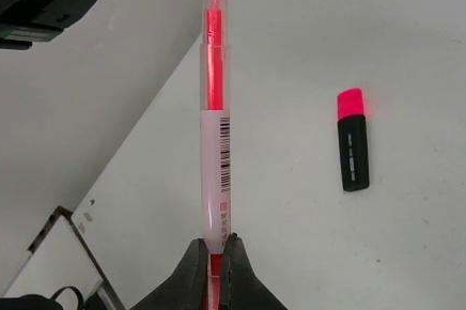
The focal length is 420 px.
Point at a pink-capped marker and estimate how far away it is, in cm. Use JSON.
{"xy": [353, 139], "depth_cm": 38.7}
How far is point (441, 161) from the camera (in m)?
0.34
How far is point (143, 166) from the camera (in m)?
0.61
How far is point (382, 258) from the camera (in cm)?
33.9
